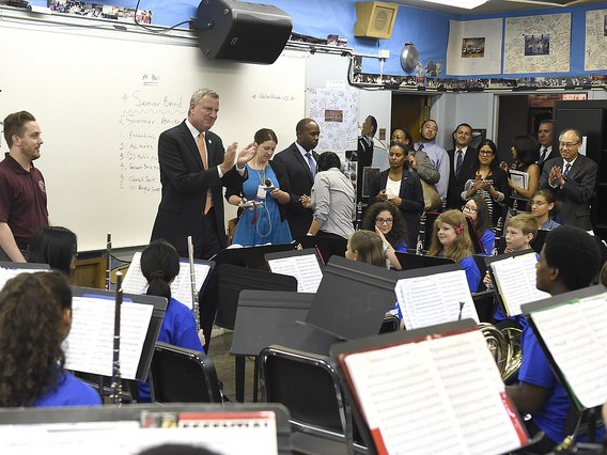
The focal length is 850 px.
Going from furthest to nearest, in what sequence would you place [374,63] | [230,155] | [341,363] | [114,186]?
[374,63], [114,186], [230,155], [341,363]

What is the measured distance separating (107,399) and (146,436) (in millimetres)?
2066

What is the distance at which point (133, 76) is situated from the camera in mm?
6236

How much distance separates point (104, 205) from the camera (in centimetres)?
612

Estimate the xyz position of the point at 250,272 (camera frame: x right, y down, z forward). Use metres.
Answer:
(-0.26, 0.23, 4.21)

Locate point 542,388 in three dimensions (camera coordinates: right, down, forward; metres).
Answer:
(0.75, 0.51, 2.69)

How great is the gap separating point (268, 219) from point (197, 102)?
1344mm

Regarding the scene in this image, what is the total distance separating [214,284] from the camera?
4815 mm

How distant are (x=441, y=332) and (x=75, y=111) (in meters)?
4.34

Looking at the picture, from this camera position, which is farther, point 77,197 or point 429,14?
point 429,14

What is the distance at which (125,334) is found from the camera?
2958 mm

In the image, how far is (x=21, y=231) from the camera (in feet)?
15.5

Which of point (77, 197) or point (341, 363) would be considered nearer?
point (341, 363)

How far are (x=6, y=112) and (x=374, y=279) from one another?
329 centimetres

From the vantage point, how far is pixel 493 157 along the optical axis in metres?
8.17

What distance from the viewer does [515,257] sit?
13.6 ft

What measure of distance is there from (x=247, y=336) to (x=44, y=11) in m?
3.27

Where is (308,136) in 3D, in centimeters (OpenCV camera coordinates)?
(4, -73, 677)

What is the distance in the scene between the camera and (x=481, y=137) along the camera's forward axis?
9.77 meters

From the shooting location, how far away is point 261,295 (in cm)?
339

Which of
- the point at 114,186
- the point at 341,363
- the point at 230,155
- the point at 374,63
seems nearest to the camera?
the point at 341,363

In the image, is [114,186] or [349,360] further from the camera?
[114,186]

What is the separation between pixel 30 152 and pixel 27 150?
22 millimetres
